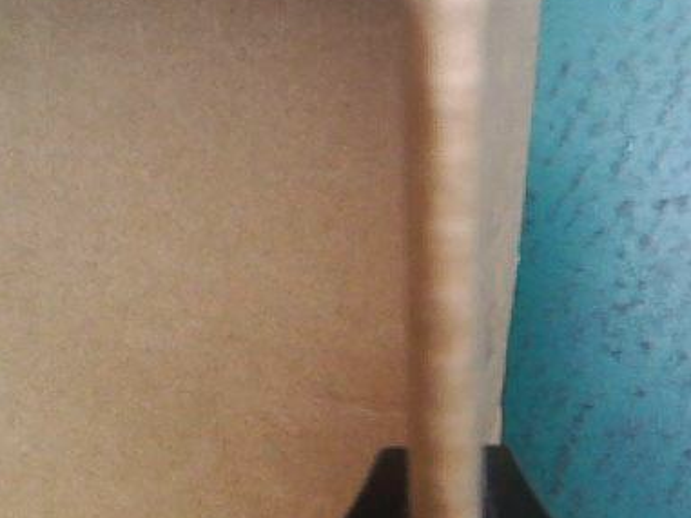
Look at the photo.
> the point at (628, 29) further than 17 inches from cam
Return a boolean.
false
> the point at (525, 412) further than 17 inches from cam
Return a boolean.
false
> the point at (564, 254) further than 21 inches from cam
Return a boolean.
false
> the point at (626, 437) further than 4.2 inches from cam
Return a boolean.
true
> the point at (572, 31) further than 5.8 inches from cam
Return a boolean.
true
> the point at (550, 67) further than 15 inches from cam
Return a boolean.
false
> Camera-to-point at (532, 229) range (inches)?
approximately 9.4 inches
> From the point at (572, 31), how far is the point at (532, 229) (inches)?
approximately 2.2 inches
